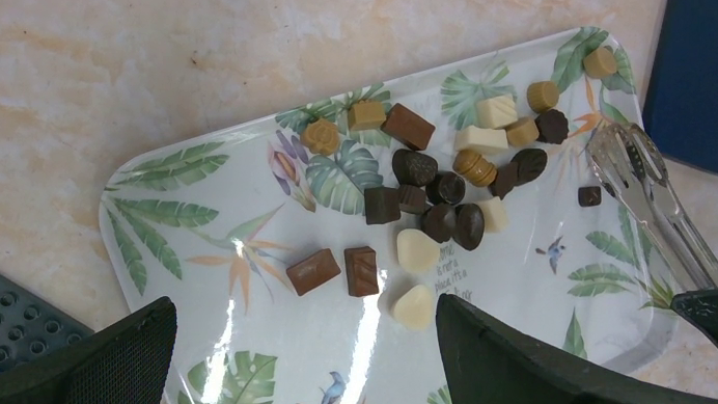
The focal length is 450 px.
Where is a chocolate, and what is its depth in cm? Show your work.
Location: (309, 273)
Edges: (292, 283), (334, 259)
Size in pixels = √((334 - 292)² + (283 - 259)²) = 48 px
Real size ≈ 3.4 cm
Distance = focal length × real size / size in pixels = 450 × 3.4 / 48 = 31.9 cm
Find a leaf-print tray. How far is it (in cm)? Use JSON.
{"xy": [223, 206], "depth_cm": 31.8}
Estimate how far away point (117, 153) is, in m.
0.30
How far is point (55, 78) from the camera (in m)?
0.29
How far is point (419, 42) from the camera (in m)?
0.35
